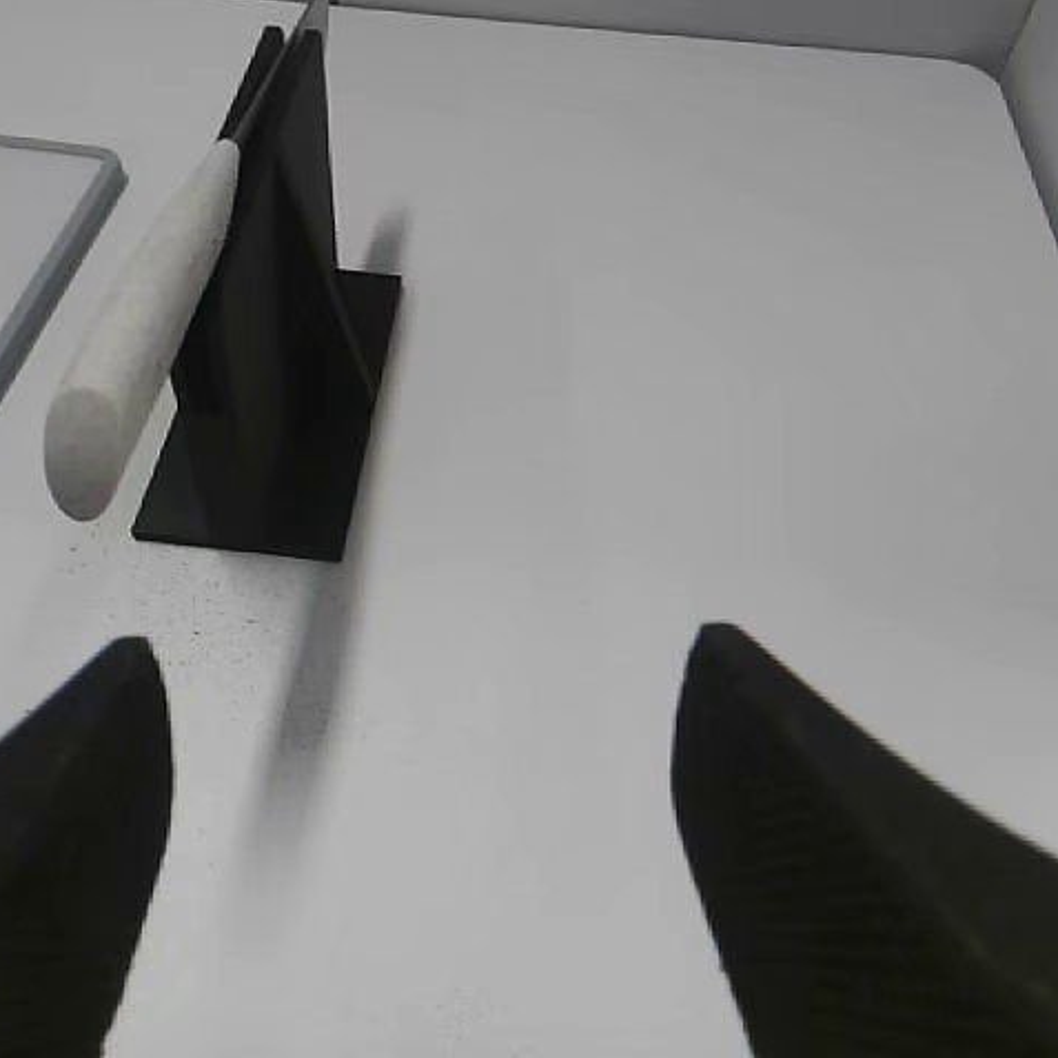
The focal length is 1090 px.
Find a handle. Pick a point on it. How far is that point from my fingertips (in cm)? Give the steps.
Where the fingertips would meet: at (431, 712), depth ≈ 12.1 cm
Handle: at (105, 402), depth ≈ 24.7 cm
Forward = object depth - fingertip depth = 24.7 - 12.1 = 12.6 cm
Right of the fingertips ≈ -7.5 cm
Down from the fingertips ≈ -4.4 cm
Distance = √(forward² + right² + down²) = √(12.6² + (-7.5)² + (-4.4)²) = 15.3 cm
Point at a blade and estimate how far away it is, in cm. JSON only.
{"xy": [247, 127], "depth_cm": 35.7}
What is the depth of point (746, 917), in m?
0.102
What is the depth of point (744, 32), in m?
0.640
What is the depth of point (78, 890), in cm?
9.2
